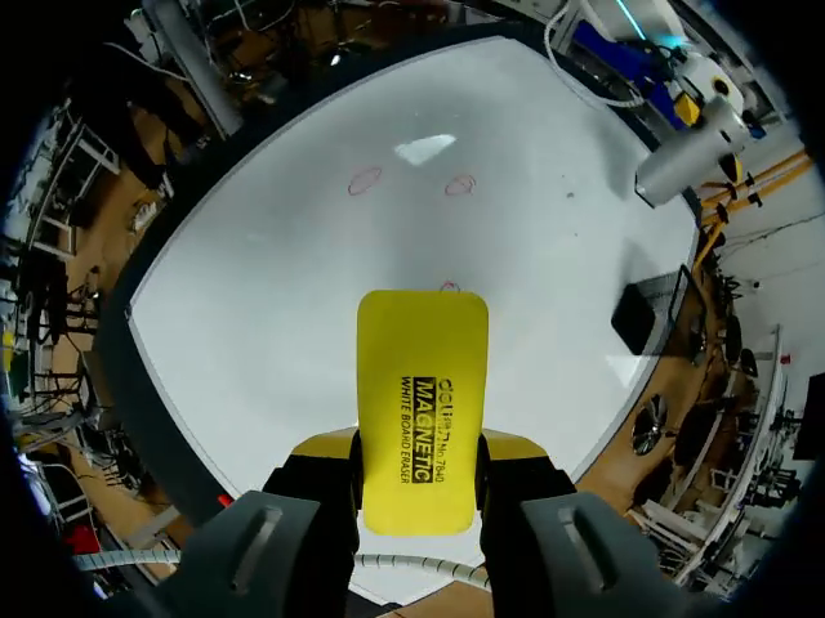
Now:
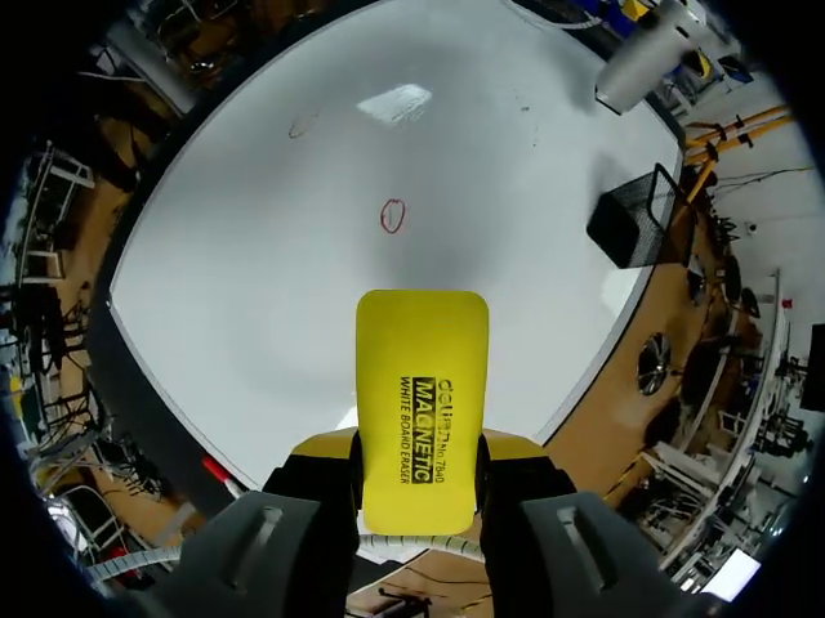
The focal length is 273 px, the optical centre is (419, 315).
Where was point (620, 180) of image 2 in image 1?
[647, 274]
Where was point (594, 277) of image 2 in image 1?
[612, 364]
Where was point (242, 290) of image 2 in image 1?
[284, 344]
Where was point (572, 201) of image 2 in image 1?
[602, 292]
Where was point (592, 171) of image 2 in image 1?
[622, 261]
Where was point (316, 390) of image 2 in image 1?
hidden
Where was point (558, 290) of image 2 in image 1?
[580, 376]
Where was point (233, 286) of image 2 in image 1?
[274, 338]
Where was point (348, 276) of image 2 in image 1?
hidden
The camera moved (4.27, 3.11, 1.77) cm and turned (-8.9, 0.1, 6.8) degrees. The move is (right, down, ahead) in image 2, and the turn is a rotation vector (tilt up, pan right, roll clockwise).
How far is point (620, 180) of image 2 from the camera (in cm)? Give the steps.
Same point in image 1: (647, 274)
Lens distortion: too large to triangulate
Estimated depth: about 24.9 cm
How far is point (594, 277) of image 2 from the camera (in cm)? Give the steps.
Same point in image 1: (612, 364)
Lens distortion: too large to triangulate
Estimated depth: about 25.1 cm
